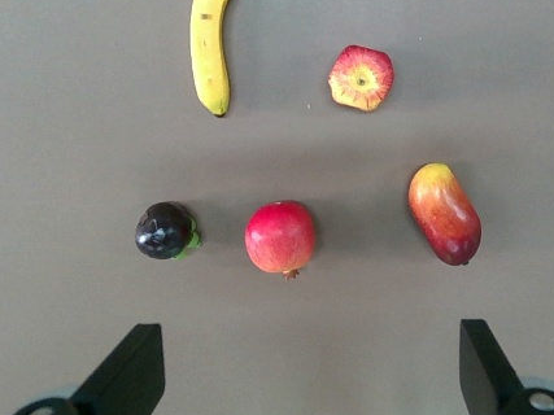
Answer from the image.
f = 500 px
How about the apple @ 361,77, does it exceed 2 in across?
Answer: Yes
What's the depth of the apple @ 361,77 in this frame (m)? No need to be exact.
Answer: 0.50
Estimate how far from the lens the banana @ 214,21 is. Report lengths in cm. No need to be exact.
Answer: 51
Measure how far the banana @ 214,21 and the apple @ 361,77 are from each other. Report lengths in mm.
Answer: 161
